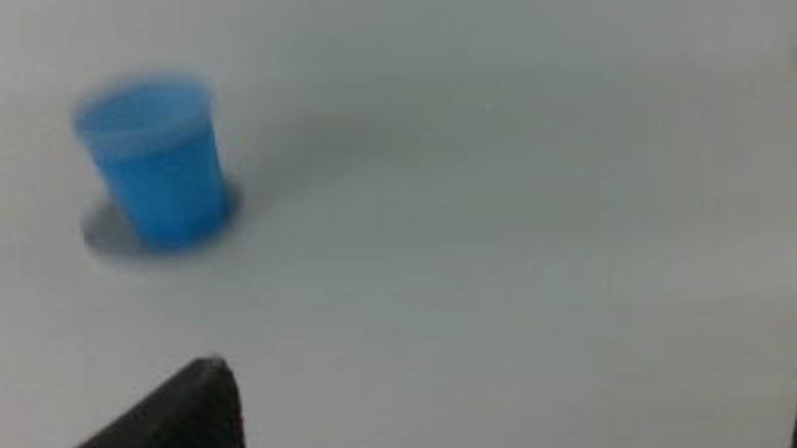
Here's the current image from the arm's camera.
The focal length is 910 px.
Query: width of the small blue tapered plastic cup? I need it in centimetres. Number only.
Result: 5.9
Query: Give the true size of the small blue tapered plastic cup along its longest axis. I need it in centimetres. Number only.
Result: 9.5
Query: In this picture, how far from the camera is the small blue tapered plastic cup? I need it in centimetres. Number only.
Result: 49.3
